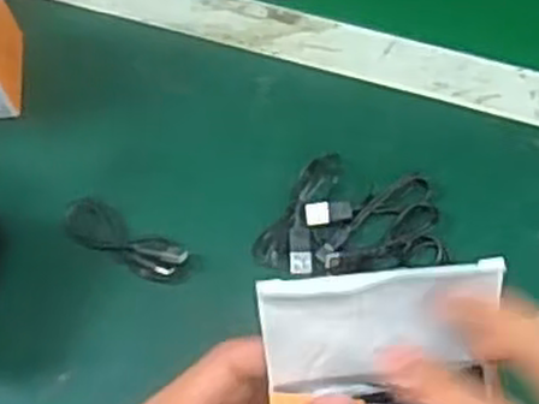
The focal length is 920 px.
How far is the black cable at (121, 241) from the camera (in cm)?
52.5
